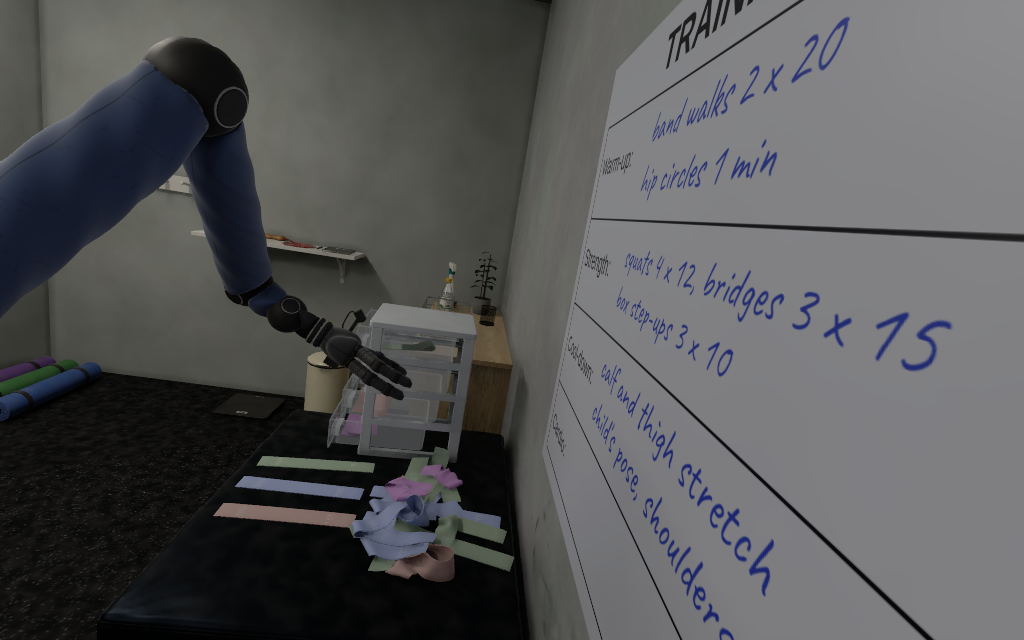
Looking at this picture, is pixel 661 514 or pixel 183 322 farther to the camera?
pixel 183 322

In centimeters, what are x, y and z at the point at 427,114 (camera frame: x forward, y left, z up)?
(283.5, 50.2, 122.0)

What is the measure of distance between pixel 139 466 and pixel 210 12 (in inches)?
95.36

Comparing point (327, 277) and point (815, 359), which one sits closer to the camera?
point (815, 359)

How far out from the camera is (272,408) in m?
2.887

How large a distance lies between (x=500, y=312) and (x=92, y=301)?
8.263ft

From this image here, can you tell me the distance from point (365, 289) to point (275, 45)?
1.460m

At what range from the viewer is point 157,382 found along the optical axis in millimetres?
3024

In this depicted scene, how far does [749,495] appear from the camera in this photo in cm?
33.2

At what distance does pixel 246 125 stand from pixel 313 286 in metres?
0.996

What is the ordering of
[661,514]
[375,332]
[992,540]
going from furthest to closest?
[375,332] → [661,514] → [992,540]

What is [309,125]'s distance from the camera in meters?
2.807

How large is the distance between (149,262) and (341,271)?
1.160 metres

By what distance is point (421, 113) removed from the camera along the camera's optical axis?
2831 mm

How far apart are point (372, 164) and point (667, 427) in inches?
110.32

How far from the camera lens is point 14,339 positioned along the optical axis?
2740 mm

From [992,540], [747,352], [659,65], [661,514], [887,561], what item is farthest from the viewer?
[659,65]

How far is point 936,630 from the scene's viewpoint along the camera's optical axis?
0.199 meters

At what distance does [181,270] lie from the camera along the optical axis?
2.939m

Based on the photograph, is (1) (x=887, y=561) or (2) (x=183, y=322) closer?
(1) (x=887, y=561)

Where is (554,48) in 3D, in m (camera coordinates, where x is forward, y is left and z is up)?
(2.178, -0.194, 1.239)

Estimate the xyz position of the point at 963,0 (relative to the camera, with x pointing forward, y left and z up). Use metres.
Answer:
(0.229, -0.217, 0.153)

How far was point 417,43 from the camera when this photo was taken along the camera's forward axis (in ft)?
9.019
